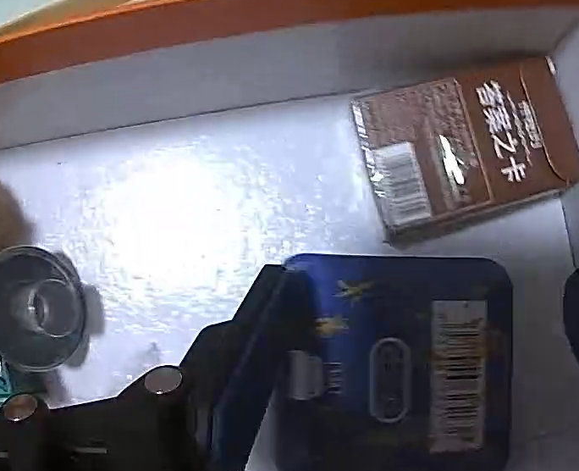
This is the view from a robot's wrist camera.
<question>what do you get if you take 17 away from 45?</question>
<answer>45 minus 17 is 28.</answer>
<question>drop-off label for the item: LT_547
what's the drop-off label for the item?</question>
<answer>the drop-off label is LT_547.</answer>
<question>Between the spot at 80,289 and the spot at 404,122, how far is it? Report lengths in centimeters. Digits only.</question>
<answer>11.9</answer>
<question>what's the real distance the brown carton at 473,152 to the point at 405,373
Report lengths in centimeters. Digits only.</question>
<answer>6.7</answer>
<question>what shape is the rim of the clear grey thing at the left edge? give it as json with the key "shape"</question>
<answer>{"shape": "round"}</answer>
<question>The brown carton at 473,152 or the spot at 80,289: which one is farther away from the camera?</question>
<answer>spot at 80,289</answer>
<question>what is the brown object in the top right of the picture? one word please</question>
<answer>box</answer>
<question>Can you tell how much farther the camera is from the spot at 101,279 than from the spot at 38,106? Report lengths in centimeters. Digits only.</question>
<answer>2.3</answer>
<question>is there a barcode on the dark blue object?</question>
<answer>yes, there is</answer>
